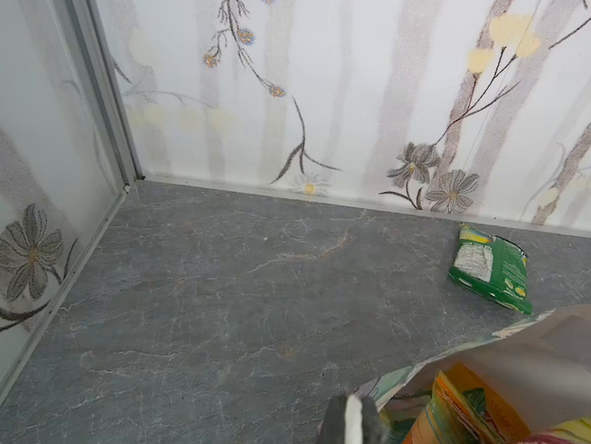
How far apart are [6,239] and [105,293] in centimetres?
11.3

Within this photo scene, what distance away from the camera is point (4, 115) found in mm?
426

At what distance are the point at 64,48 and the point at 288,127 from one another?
0.986 ft

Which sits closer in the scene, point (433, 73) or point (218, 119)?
point (433, 73)

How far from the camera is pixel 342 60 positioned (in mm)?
510

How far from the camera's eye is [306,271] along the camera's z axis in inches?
21.12

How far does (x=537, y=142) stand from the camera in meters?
0.562

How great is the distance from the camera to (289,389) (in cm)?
42.5

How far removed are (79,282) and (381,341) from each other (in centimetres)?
40.3

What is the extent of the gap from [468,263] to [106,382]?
0.505 metres

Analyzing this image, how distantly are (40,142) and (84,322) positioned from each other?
8.28 inches

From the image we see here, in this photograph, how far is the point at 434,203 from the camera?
0.667 meters

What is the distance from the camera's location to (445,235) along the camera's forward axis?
605 millimetres

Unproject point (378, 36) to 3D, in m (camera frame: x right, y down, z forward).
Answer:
(0.122, -0.251, 0.482)

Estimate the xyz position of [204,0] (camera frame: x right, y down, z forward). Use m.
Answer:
(-0.115, -0.273, 0.475)

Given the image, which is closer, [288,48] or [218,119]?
[288,48]

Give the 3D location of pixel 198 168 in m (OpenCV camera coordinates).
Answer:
(-0.166, -0.091, 0.660)

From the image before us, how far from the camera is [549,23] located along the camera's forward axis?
0.439 m

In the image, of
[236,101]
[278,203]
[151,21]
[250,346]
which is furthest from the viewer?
[278,203]

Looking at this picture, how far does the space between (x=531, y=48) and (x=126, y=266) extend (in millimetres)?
658

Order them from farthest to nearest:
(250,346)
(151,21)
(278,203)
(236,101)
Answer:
(278,203), (236,101), (151,21), (250,346)

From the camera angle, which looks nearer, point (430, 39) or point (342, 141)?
point (430, 39)

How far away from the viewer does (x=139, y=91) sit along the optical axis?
1.872 feet
